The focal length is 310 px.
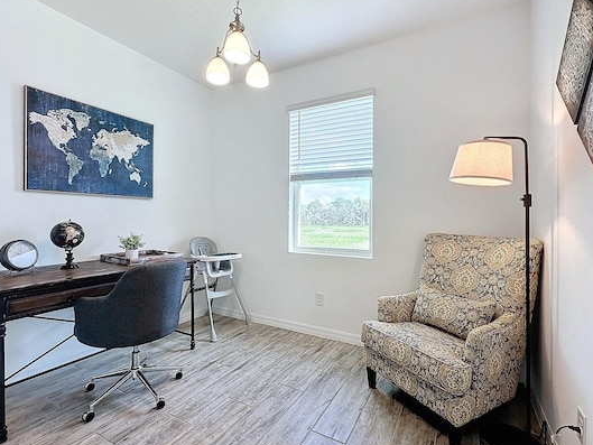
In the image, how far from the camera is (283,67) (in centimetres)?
326

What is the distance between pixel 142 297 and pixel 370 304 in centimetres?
192

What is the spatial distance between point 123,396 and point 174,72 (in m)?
3.13

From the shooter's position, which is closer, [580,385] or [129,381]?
[580,385]

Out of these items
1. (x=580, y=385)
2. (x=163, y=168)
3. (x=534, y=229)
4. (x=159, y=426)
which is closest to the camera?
(x=580, y=385)

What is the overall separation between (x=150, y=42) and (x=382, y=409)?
3522mm

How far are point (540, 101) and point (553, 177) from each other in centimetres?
62

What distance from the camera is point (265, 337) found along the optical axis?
3.08 meters

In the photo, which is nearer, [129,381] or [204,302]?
[129,381]

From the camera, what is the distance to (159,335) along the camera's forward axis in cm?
205

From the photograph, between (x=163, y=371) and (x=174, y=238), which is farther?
(x=174, y=238)

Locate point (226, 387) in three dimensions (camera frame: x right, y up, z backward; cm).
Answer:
(-50, -117, -220)

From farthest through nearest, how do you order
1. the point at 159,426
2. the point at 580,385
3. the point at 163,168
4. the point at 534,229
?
the point at 163,168, the point at 534,229, the point at 159,426, the point at 580,385

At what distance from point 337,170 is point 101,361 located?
267 centimetres

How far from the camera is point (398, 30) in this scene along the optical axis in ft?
8.53

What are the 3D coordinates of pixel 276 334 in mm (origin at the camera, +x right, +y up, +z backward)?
(-210, -1151, -3178)

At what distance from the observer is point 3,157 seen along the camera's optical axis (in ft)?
7.00

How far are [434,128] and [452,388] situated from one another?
6.43ft

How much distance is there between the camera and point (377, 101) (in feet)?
9.19

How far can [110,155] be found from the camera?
9.08ft

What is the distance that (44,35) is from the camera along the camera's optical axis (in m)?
2.31

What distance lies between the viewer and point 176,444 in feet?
5.42

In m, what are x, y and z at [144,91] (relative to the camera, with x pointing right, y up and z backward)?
(-1.55, 1.33, -3.08)
